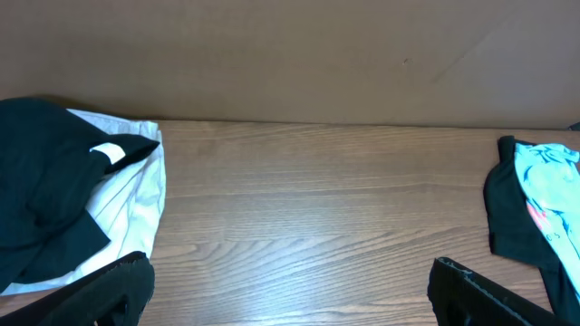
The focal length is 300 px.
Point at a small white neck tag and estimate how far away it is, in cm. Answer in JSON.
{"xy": [110, 151], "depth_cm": 38.3}
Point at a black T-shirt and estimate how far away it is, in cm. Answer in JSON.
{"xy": [45, 199], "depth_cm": 34.1}
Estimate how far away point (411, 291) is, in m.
0.534
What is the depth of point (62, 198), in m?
0.342
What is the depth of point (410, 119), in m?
0.696
